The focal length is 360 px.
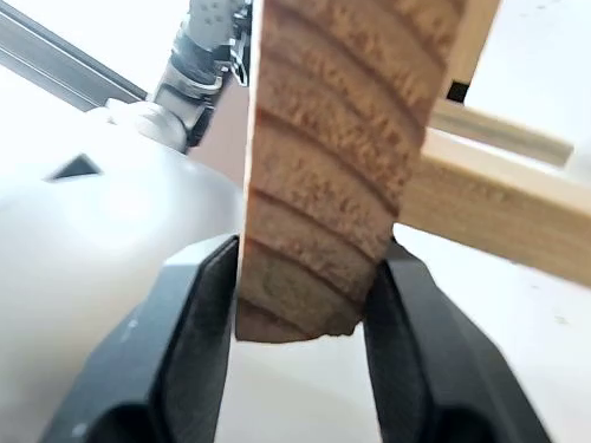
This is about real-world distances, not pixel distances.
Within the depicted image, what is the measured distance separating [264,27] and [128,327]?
2.31 inches

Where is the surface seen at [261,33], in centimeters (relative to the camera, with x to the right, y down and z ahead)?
(-0.6, -3.4, 6.6)

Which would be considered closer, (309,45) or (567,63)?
(309,45)

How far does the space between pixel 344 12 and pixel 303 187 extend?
0.03 metres

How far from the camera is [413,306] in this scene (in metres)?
0.07

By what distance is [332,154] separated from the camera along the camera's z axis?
2.85 inches

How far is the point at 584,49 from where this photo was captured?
298 mm

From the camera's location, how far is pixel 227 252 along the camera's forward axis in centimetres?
8.4

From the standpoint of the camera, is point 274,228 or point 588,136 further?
point 588,136

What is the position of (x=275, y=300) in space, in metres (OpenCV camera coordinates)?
(-0.005, 0.019, 0.085)

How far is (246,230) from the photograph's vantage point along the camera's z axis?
0.08 meters

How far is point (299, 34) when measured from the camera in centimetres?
6.6

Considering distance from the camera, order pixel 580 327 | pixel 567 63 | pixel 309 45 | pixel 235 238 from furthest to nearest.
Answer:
pixel 567 63 > pixel 580 327 > pixel 235 238 > pixel 309 45

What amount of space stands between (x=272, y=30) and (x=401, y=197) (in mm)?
41

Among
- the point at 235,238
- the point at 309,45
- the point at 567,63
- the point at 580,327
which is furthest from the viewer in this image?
the point at 567,63

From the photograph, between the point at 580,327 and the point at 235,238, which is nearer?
the point at 235,238

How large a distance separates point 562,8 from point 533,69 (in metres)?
0.07

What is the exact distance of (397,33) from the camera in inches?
2.59

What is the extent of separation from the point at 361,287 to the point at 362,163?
2.8 cm

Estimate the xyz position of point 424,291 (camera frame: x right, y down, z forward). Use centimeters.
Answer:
(2.5, 1.3, 6.8)

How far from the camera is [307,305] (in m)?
0.09

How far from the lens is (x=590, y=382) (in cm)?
19.2

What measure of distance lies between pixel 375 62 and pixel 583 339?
0.23 metres
